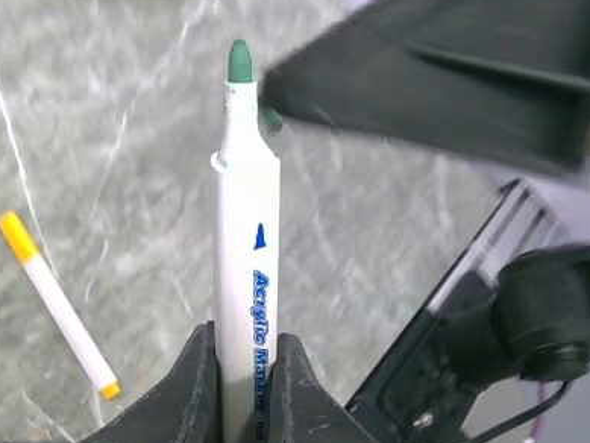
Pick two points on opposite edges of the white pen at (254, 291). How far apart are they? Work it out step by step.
Physical size ~ 1.2 cm
Opposite edges: (214, 291), (276, 291)
Size in the image = 276 - 214 = 62 px
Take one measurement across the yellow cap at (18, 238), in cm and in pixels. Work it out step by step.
Physical size ~ 3.1 cm
Opposite edges: (3, 213), (30, 258)
Size in the image = sqrt((30 - 3)**2 + (258 - 213)**2) = 52 px
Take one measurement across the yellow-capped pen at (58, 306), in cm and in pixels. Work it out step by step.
Physical size ~ 12.5 cm
Opposite edges: (3, 214), (114, 397)
Size in the image = sqrt((114 - 3)**2 + (397 - 214)**2) = 214 px
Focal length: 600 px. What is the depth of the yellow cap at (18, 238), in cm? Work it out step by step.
Distance from the camera = focal length * physical size / size in the image = 600 * 3.1 / 52 = 35.8 cm
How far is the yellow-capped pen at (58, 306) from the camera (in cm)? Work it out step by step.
Distance from the camera = focal length * physical size / size in the image = 600 * 12.5 / 214 = 35.0 cm
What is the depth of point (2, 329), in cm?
32.7
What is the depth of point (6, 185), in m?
0.361
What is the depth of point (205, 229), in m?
0.427
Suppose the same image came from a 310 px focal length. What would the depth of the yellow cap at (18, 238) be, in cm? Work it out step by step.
Distance from the camera = focal length * physical size / size in the image = 310 * 3.1 / 52 = 18.5 cm
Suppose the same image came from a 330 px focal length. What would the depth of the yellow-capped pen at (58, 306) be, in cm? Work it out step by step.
Distance from the camera = focal length * physical size / size in the image = 330 * 12.5 / 214 = 19.3 cm
